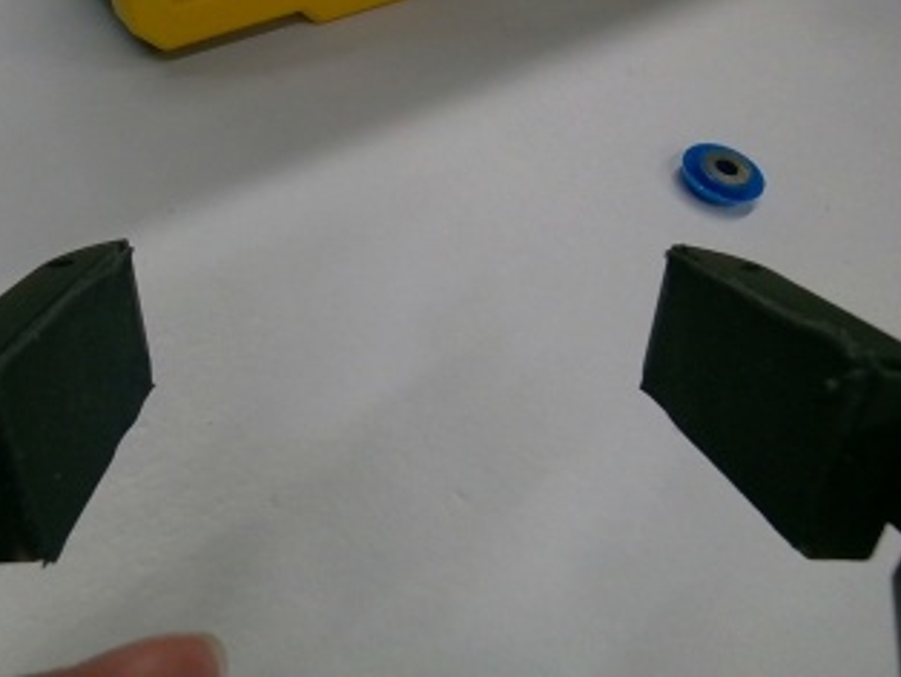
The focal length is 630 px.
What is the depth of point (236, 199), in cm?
20.1
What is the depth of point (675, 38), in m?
0.279
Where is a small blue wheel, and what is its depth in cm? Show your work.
Location: (721, 176)
Edges: (683, 158), (757, 195)
Size in the image = √((757 − 683)² + (195 − 158)²) = 83 px
Real size ≈ 2.8 cm
Distance from the camera = focal length × real size ÷ size in the image = 630 × 2.8 ÷ 83 = 21.3 cm
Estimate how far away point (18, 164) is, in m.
0.202
